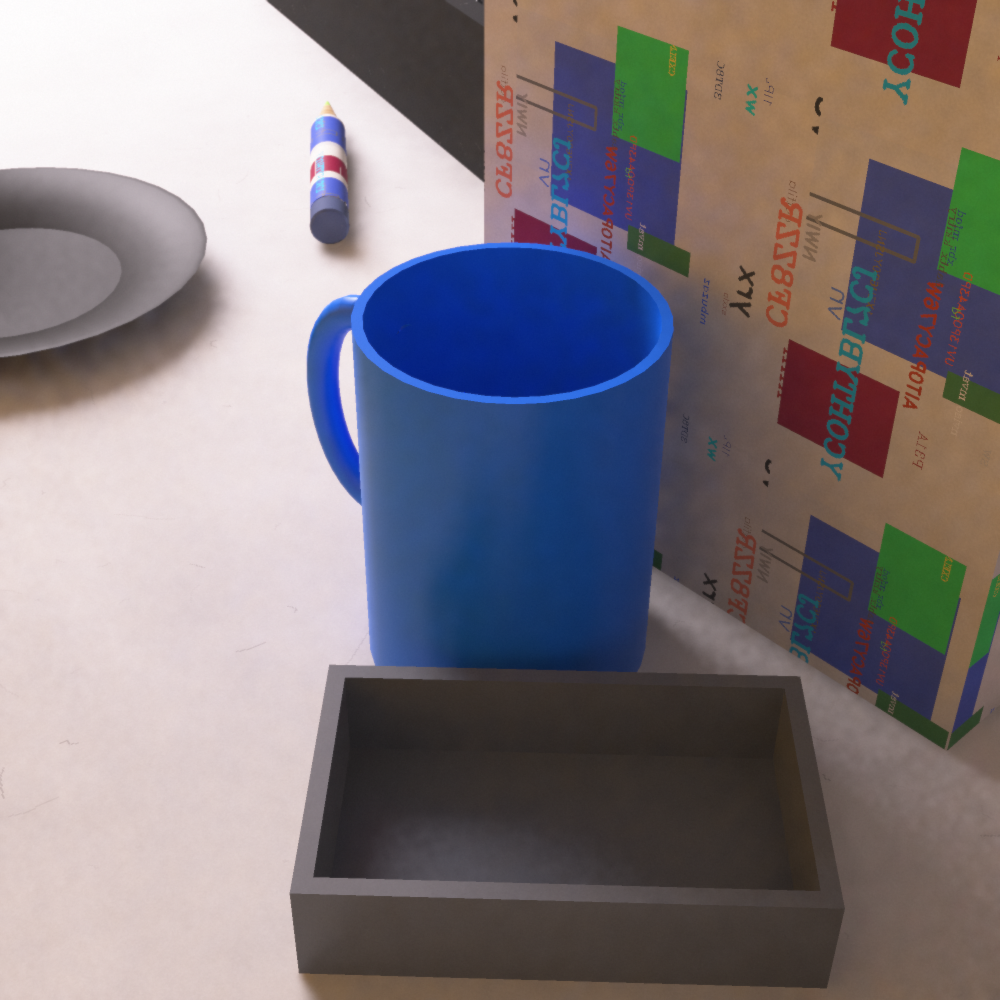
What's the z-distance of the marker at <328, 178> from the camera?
26.7 in
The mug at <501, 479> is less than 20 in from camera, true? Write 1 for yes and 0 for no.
1
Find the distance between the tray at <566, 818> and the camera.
15.6 in
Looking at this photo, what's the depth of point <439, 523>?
15.2 in
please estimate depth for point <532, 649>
16.0 in
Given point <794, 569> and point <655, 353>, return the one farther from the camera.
point <794, 569>
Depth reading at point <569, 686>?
15.7 in
